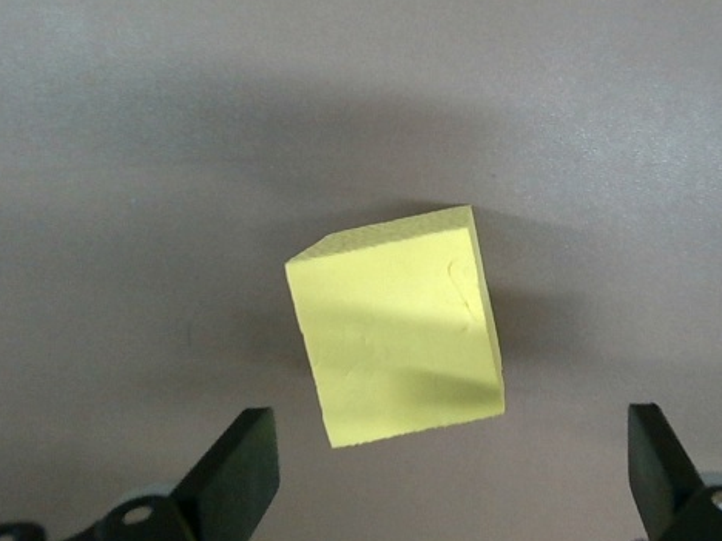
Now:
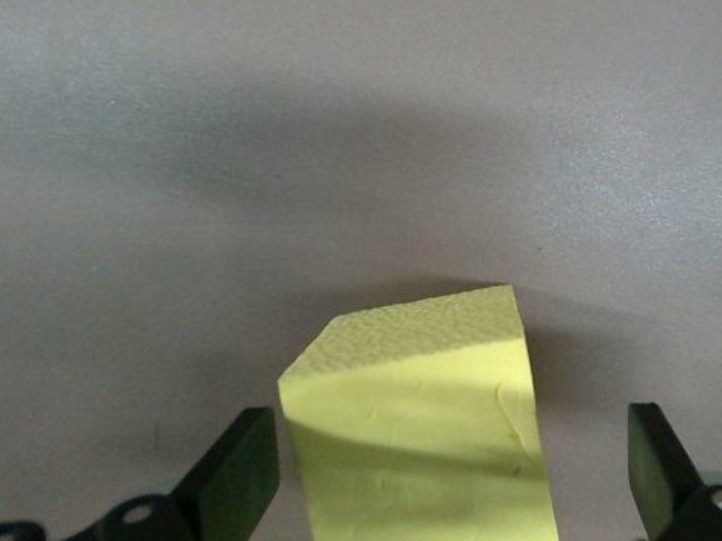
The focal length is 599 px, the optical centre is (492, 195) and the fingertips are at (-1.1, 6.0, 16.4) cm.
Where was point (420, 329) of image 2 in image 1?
[393, 232]
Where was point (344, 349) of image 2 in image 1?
[335, 246]
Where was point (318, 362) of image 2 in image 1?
[314, 253]
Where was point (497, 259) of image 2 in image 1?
[459, 185]
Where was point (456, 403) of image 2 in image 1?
[418, 276]
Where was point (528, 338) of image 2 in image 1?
[486, 248]
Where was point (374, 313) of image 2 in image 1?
[359, 229]
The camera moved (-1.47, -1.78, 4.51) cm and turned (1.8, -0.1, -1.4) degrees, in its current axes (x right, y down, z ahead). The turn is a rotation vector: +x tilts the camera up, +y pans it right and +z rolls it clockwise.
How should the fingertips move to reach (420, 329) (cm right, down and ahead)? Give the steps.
Same point in image 1: (393, 232)
Lens distortion: small
Corrected for the turn = (393, 232) rotated by (-1.8, 0.1, 1.4) degrees = (393, 248)
Parallax in y = 248 - 329 = -81 px
Pixels from centre = 248 - 195 = 53 px
Depth = (focal length · move down - pixels from centre · move ahead) / parallax = (599 · (-1.78) - 53 · 4.51) / (-81) = (-1066.22 - 239.03) / (-81) = -1305.25 / (-81) = 16.1 cm
Right of the camera = (x - centre x) · depth / focal length = (420 - 492) · 16.1 / 599 = -1.9 cm
Down from the camera = (y - centre y) · depth / focal length = (329 - 195) · 16.1 / 599 = 3.6 cm
From the fingertips = (right, down, depth) - fingertips = (-1.9, 3.6, 16.1) - (-1.1, 6.0, 16.4) = (-0.8, -2.4, -0.3) cm
Between the fingers? no
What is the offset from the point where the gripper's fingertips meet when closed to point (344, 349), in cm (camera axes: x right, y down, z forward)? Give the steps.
Same point in image 1: (335, 246)
Lens distortion: small
Corrected for the turn = (335, 246) rotated by (-1.8, 0.1, 1.4) degrees = (334, 261)
Parallax in y = 261 - 349 = -88 px
Pixels from centre = 261 - 195 = 66 px
Depth = (focal length · move down - pixels from centre · move ahead) / parallax = (599 · (-1.78) - 66 · 4.51) / (-88) = (-1066.22 - 297.66) / (-88) = -1363.88 / (-88) = 15.5 cm
Right of the camera = (x - centre x) · depth / focal length = (344 - 492) · 15.5 / 599 = -3.8 cm
Down from the camera = (y - centre y) · depth / focal length = (349 - 195) · 15.5 / 599 = 4.0 cm
From the fingertips = (right, down, depth) - fingertips = (-3.8, 4.0, 15.5) - (-1.1, 6.0, 16.4) = (-2.7, -2.0, -0.9) cm
Between the fingers? no
